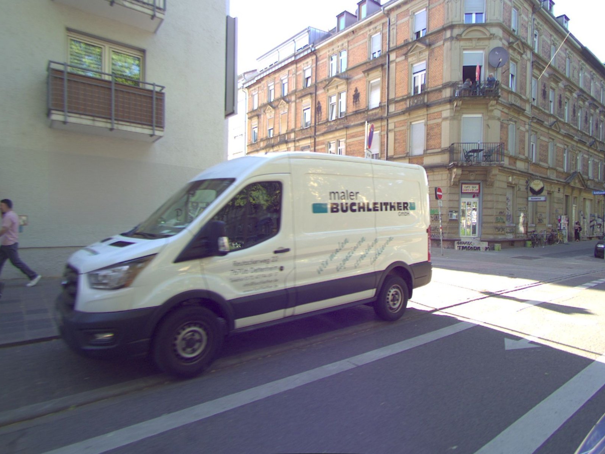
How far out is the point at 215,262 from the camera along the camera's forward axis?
4.05 meters

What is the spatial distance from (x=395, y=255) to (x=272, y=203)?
2232 millimetres

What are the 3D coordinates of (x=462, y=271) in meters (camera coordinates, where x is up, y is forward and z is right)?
(-1.32, 11.35, 4.92)

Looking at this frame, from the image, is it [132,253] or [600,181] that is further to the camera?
[600,181]

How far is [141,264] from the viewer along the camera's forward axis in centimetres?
365

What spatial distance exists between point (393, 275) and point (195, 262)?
3.20m

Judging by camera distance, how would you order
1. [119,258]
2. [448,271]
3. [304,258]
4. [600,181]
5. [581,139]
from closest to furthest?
[119,258] → [304,258] → [448,271] → [581,139] → [600,181]

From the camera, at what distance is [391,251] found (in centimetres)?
577

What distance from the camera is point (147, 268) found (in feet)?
12.0

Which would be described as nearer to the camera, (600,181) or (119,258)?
(119,258)

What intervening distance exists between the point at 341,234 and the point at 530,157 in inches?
925

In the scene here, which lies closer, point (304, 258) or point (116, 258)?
point (116, 258)

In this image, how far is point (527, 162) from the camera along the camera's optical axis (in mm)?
23199

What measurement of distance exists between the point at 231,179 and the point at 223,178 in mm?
148

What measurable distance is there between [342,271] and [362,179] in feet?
4.33

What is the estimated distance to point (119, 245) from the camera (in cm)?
391

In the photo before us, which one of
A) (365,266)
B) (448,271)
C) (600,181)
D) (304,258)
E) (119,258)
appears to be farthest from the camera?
(600,181)

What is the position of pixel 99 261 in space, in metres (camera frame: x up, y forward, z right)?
(-0.32, 3.67, -1.93)

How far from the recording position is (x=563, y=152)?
90.2 ft

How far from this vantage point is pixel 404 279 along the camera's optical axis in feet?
20.9

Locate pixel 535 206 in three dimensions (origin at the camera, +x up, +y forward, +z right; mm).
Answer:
(1345, 25093, 15988)

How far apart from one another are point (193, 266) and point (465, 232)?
2054 centimetres

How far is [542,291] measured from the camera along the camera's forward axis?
27.4ft
